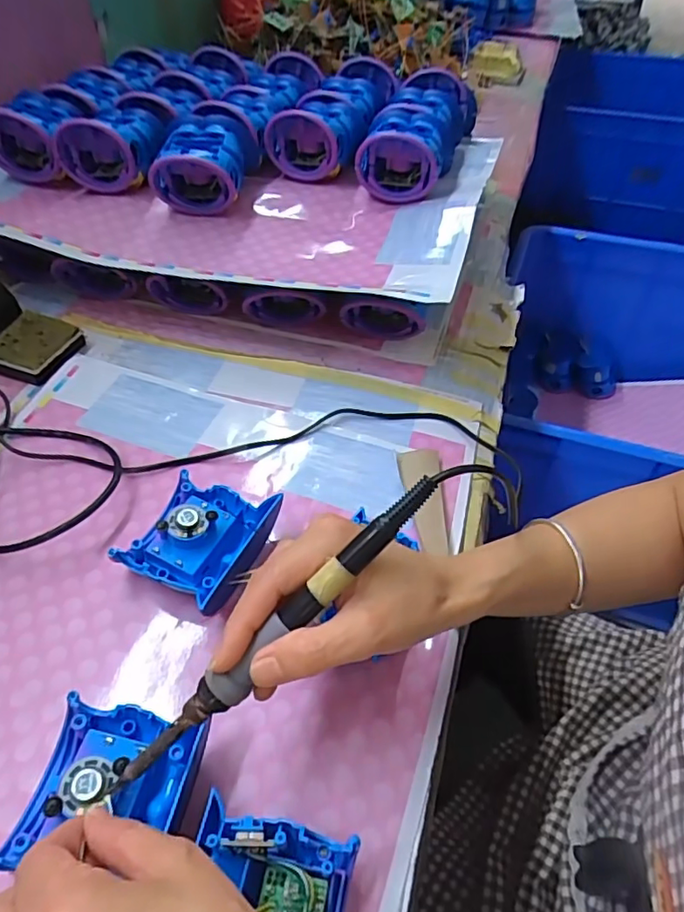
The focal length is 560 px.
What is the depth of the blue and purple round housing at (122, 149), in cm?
58.5
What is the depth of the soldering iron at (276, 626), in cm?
26.1
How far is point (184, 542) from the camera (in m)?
0.364
